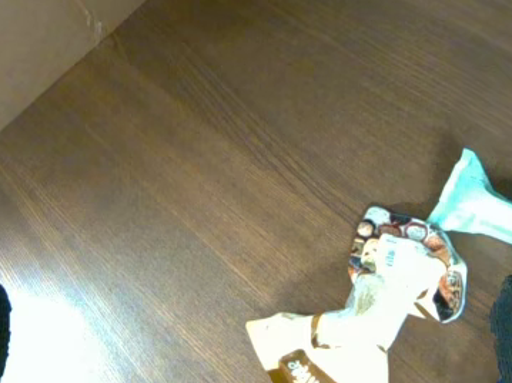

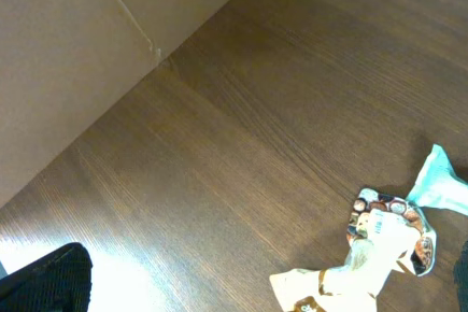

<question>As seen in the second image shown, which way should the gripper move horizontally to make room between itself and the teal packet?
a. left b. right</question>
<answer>a</answer>
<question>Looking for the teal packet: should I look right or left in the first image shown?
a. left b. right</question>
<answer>b</answer>
